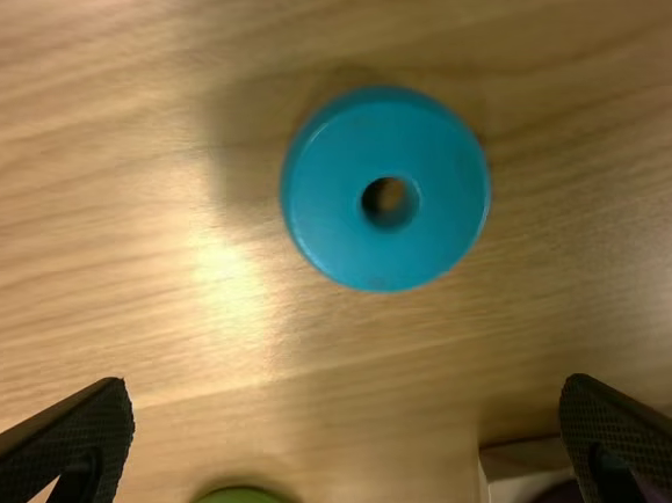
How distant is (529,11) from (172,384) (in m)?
0.17

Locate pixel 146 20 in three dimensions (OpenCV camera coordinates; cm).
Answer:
(-5.3, -6.4, 12.5)

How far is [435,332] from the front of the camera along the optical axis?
0.17 m

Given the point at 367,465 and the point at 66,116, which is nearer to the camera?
the point at 66,116

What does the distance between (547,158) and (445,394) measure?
9.9 cm

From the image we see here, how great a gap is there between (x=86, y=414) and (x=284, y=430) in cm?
12.7

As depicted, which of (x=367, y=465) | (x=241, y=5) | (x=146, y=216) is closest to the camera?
(x=241, y=5)

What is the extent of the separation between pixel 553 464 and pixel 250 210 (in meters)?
0.15

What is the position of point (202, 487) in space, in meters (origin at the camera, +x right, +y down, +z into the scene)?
(-0.058, 0.104, 0.198)

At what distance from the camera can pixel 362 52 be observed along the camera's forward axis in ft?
0.43

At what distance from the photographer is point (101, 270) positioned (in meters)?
0.15

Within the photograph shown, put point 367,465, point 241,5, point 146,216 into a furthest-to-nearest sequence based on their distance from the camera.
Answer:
point 367,465 → point 146,216 → point 241,5

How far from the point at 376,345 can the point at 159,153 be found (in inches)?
3.98

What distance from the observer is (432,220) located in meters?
0.13

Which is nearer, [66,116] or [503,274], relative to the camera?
[66,116]

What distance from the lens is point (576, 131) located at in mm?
142

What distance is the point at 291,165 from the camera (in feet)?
0.41

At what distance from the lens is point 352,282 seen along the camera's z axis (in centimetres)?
13.9

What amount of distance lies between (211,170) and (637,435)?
125 millimetres

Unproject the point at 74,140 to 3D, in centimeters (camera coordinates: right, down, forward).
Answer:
(-7.9, -3.4, 13.8)

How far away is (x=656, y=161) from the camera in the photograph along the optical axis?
0.15m

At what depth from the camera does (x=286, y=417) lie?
0.605 feet

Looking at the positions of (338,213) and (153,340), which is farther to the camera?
(153,340)
